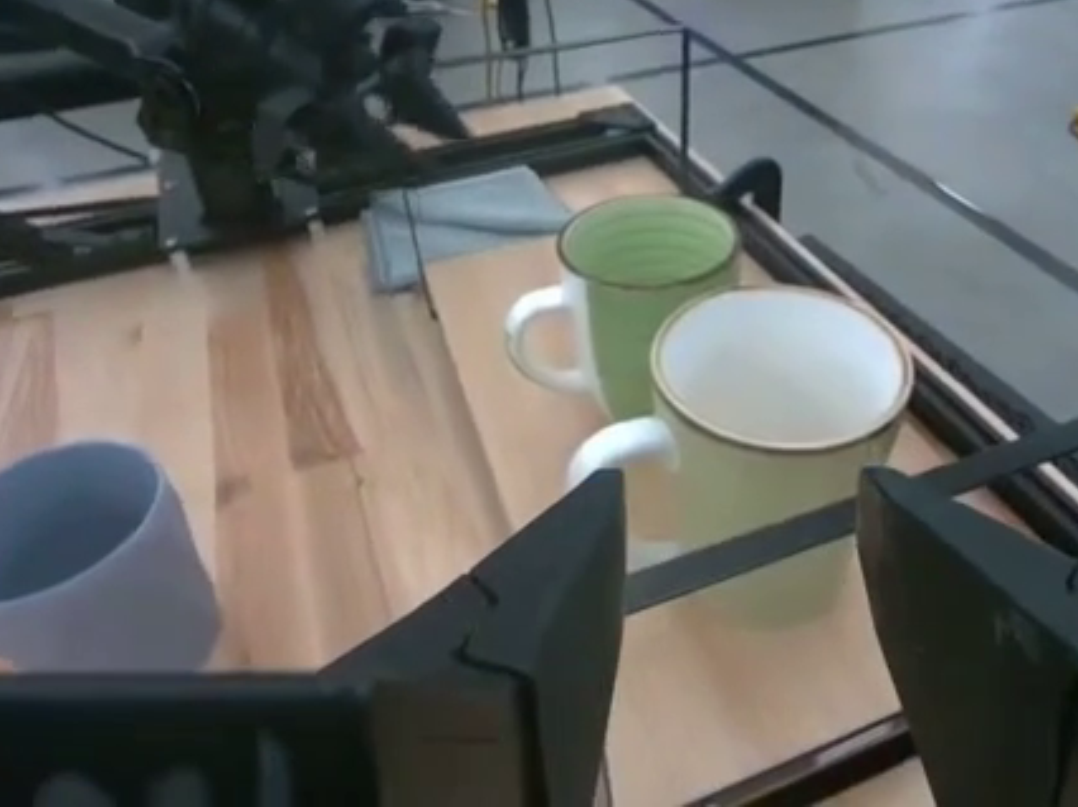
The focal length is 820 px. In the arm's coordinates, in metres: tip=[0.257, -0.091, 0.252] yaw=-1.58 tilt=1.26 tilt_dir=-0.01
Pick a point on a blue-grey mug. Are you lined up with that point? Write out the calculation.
Blue-grey mug: at (72, 605)
Spot straight below the gripper: below the picture
Error right in the picture ≈ -0.234 m
Error up in the picture ≈ 0.109 m
Picture right, in the arm's axes = (cos(yaw), sin(yaw)) = (cos(-1.58), sin(-1.58)) = (-0.009, -1.000)
Picture up, in the arm's axes = (-sin(yaw), cos(yaw)) = (1.000, -0.009)
Move = error right * picture right + error up * picture up = -0.234 * (-0.009, -1.000) + 0.109 * (1.000, -0.009) = (0.111, 0.233) m
Target = tip + move = (0.257, -0.091) + (0.111, 0.233) = (0.368, 0.142) m
Length of the move = sqrt(0.111^2 + 0.233^2) = 0.258 m
Lined up (within 0.02 m)? 0.258 >= 0.02, so no
